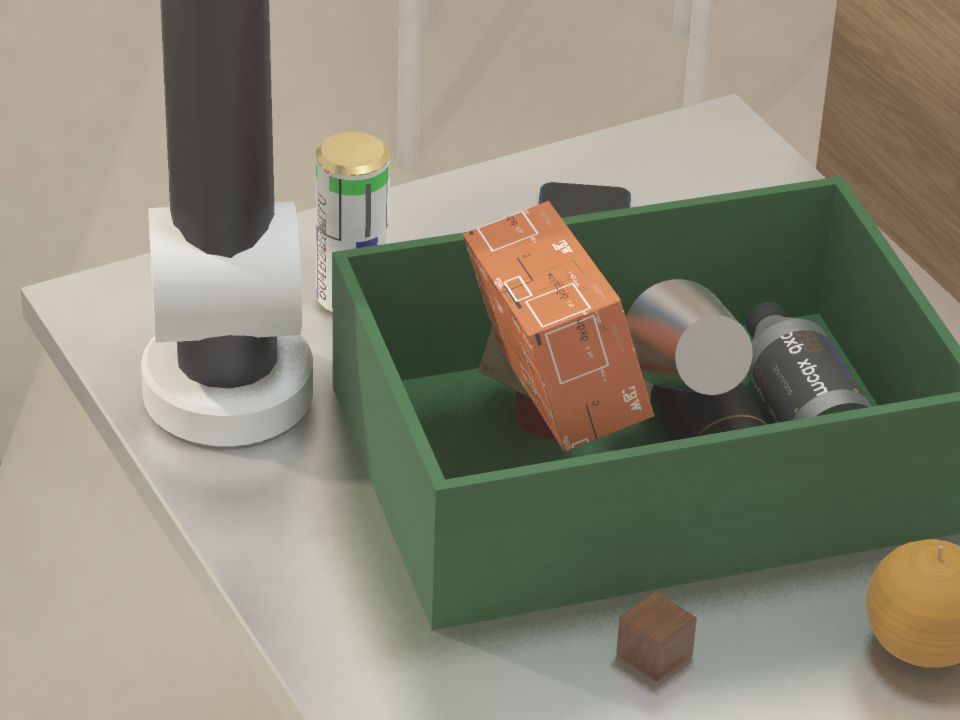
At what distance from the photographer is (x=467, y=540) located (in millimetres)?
1810

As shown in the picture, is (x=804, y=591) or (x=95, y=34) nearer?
(x=804, y=591)

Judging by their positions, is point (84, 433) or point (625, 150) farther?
point (84, 433)

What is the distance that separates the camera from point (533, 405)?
1.989 meters

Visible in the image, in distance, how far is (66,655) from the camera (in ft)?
10.194

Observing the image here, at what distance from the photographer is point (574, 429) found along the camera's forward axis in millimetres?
1819

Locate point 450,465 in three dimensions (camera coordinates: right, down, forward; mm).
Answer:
(-20, 73, 1976)

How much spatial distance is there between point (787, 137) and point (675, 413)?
205.0 cm

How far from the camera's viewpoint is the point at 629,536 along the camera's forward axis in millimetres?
1850

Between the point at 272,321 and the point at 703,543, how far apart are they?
33.0 centimetres

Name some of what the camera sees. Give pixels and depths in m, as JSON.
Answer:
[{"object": "cup", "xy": [688, 339], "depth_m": 1.860}, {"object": "can", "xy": [349, 200], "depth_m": 2.041}]

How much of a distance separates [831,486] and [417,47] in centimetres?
195.9

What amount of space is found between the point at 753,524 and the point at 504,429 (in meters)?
0.217

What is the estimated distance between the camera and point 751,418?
6.327ft

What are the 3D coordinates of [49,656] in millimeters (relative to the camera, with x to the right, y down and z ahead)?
(-469, 323, 3105)

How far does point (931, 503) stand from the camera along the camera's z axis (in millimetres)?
1914

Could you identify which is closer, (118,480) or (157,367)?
(157,367)

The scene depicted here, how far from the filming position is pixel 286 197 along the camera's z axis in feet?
12.472
